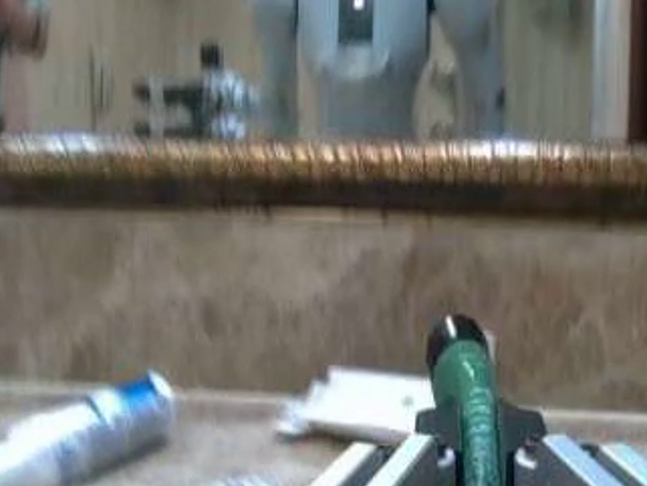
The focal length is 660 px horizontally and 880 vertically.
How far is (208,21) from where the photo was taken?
172.3 cm

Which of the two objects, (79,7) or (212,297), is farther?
(79,7)

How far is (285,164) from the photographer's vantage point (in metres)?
0.590

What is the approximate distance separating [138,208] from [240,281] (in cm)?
11.0

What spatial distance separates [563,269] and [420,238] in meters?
0.128

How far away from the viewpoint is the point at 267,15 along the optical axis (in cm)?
101.3

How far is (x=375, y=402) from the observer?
20.97 inches

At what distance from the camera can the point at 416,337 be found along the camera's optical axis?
0.588 meters

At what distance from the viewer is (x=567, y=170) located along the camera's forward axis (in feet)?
1.734

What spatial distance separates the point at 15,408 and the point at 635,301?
55.5cm

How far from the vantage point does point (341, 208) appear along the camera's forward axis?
23.58 inches

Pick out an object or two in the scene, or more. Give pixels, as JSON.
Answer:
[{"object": "tube", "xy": [464, 416]}]

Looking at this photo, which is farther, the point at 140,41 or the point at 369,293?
the point at 140,41

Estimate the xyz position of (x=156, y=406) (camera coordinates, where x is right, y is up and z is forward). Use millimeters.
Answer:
(-126, -94, 543)

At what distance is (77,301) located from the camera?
0.673 metres

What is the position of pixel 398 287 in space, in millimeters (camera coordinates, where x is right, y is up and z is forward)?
(68, -30, 590)

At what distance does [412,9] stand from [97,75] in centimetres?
94.9
